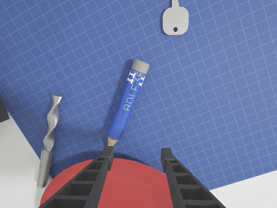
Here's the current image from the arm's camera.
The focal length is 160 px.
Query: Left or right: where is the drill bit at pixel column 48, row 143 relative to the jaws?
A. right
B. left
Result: B
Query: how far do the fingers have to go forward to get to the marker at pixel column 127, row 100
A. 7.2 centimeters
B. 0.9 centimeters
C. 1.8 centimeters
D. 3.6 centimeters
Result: D
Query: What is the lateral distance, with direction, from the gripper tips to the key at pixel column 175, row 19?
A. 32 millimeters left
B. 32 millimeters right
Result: B
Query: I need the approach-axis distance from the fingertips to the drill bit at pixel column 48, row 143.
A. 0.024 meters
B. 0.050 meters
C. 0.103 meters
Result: B
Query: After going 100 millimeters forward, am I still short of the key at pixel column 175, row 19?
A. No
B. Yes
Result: A
